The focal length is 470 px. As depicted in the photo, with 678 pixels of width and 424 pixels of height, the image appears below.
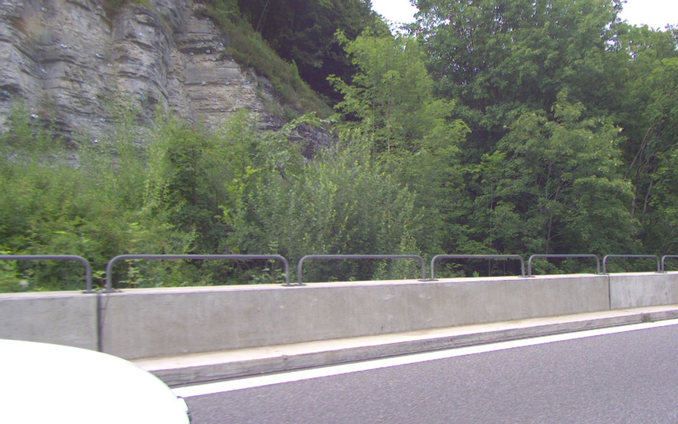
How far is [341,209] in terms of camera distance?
37.1 ft

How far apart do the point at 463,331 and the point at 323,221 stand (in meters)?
4.34

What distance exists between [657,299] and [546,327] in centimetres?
498

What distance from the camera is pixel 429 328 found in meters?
6.96

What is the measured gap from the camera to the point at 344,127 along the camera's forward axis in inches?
418

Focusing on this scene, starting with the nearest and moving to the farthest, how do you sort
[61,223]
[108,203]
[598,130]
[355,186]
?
[61,223] → [108,203] → [355,186] → [598,130]

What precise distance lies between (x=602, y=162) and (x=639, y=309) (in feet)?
42.5

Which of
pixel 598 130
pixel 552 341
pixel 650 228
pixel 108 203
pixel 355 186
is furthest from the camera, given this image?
pixel 650 228

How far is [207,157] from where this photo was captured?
15.2 meters

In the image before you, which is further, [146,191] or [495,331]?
[146,191]

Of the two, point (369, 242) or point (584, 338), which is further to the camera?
point (369, 242)

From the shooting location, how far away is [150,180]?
10.8 m

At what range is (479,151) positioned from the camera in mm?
27989

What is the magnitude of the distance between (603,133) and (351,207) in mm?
15963

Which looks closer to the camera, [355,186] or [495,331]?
[495,331]

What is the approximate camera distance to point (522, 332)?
7.37 meters

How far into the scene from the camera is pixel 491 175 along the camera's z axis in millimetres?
27453

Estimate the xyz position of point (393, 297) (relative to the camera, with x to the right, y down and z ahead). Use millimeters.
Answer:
(800, 1215, 6933)

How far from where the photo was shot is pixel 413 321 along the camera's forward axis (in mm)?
7104

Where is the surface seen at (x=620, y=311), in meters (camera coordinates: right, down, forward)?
(5.36, 1.82, 8.89)

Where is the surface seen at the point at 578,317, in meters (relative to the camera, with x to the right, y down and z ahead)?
(4.24, 1.79, 8.24)

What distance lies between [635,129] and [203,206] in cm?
2593

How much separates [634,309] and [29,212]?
11.4 meters
